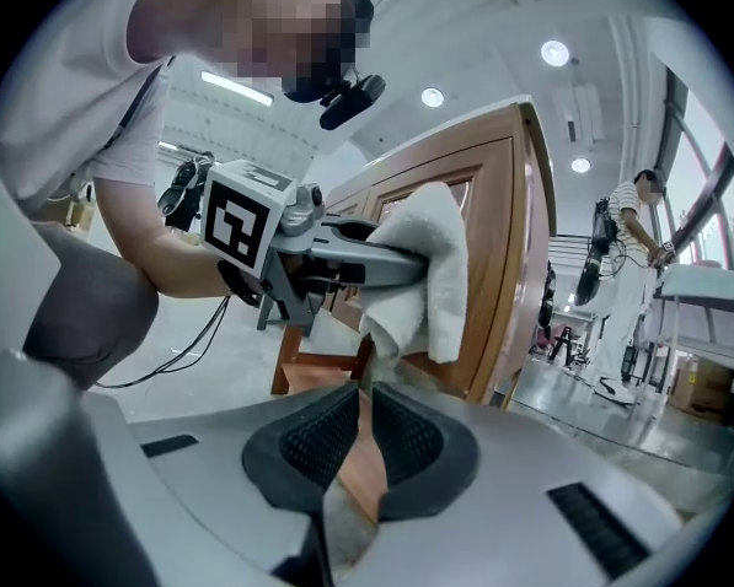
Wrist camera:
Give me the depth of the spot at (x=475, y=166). 7.4 in, roughly.
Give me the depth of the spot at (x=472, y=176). 7.6 in, roughly.
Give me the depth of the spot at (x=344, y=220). 7.3 in, roughly.
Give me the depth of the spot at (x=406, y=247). 6.0 in, roughly.
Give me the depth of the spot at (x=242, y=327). 45.8 in, roughly.
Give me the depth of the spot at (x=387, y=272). 6.0 in, roughly.
